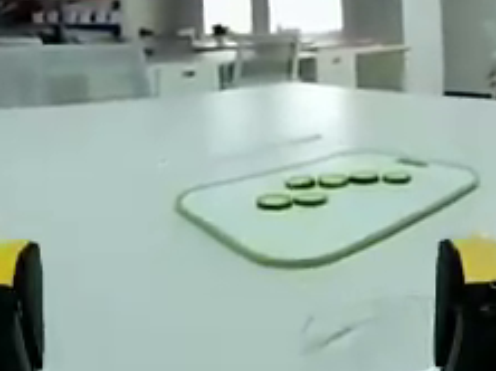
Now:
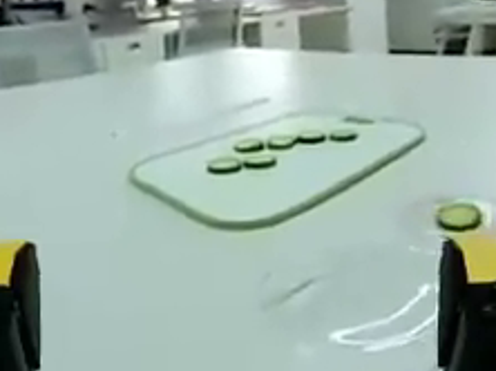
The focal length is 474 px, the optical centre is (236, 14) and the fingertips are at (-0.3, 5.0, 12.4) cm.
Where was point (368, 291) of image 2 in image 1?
[409, 341]
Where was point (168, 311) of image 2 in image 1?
[203, 346]
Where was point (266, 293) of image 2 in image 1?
[307, 337]
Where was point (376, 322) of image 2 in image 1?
out of view
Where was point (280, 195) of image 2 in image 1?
[328, 235]
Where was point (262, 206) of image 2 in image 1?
[310, 246]
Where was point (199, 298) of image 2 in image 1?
[237, 335]
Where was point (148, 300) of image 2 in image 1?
[183, 333]
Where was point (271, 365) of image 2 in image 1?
out of view
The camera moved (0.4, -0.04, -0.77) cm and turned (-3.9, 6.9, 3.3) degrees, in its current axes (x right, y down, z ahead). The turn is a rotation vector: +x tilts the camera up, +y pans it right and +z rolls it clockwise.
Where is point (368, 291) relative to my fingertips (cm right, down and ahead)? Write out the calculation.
Match in image 1: (409, 341)
Lens distortion: too large to triangulate
Estimated depth ≈ 22.8 cm
Right of the camera ≈ 7.5 cm
Down from the camera ≈ 15.7 cm
From the fingertips = (right, down, depth) − fingertips = (7.5, 15.7, 22.8) − (-0.3, 5.0, 12.4) = (7.8, 10.7, 10.4) cm
Between the fingers? no
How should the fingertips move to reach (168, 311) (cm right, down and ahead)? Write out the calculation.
Match in image 1: (203, 346)
Lens distortion: too large to triangulate
Estimated depth ≈ 22.6 cm
Right of the camera ≈ -3.8 cm
Down from the camera ≈ 16.6 cm
From the fingertips = (right, down, depth) − fingertips = (-3.8, 16.6, 22.6) − (-0.3, 5.0, 12.4) = (-3.5, 11.6, 10.2) cm
Between the fingers? no
